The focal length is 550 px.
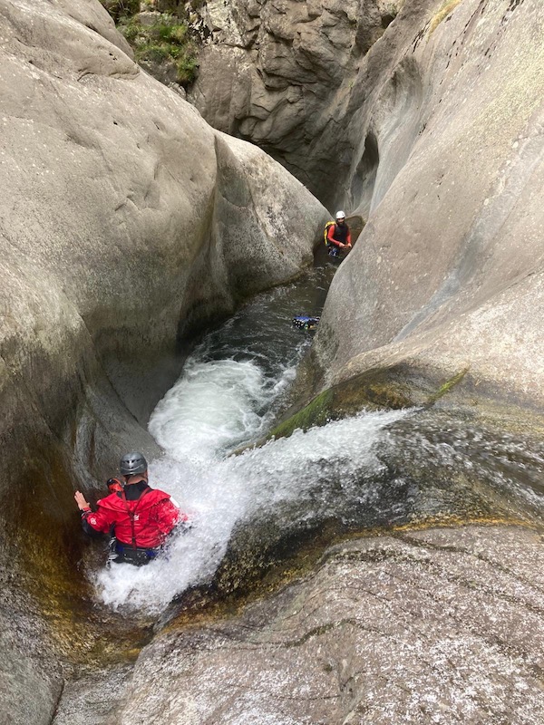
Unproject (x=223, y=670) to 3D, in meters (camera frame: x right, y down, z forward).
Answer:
(-0.27, 1.74, 3.12)

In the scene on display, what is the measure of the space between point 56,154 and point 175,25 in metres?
16.1

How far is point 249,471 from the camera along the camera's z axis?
17.0ft

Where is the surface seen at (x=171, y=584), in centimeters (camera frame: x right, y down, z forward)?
(-80, 176, 439)

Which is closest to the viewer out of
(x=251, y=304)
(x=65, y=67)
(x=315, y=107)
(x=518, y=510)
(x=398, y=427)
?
(x=518, y=510)

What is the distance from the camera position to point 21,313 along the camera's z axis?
15.6 feet

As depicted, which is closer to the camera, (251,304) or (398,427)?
(398,427)

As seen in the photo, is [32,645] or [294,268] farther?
[294,268]

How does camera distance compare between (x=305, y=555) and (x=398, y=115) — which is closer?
(x=305, y=555)

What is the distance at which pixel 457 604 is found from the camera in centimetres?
293

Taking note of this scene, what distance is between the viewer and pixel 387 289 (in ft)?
24.9

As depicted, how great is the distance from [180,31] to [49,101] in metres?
15.3

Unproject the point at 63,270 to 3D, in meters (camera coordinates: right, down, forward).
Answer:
(-2.20, -0.97, 5.82)

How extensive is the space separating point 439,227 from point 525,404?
3.11m

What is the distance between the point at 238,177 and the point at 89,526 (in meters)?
8.20

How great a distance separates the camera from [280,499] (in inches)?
170

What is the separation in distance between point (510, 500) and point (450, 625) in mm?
1119

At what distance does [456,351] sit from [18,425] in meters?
3.93

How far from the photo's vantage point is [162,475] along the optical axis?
6.42 metres

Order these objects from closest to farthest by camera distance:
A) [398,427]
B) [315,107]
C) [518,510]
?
[518,510]
[398,427]
[315,107]

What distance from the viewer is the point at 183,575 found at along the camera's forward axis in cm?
434

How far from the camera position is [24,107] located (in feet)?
19.9

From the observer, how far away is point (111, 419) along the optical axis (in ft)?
20.6
